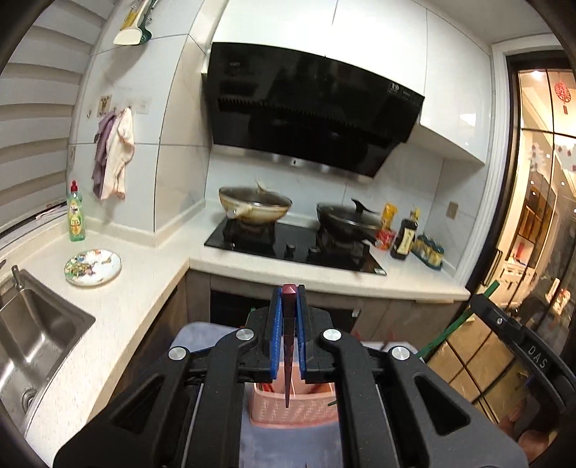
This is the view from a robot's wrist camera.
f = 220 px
In this image, the depth of the pink utensil basket at column 292, row 410 is roughly 273 mm.
By my estimate, the spot at pixel column 292, row 162 is 1119 mm from the camera.
The camera is separated from the spot at pixel column 196, row 244 by 789 mm.
Of the two, the spot at pixel column 363, row 271 and the spot at pixel column 353, row 179, the farther is the spot at pixel column 353, row 179.
The spot at pixel column 381, row 232 lies at a distance from the pink utensil basket at column 292, row 410 of about 1066 mm.
The z-distance from the camera to the spot at pixel column 381, row 232 is 1163 mm.
Measured from the camera, the spot at pixel column 418, row 78 is 660 mm away.
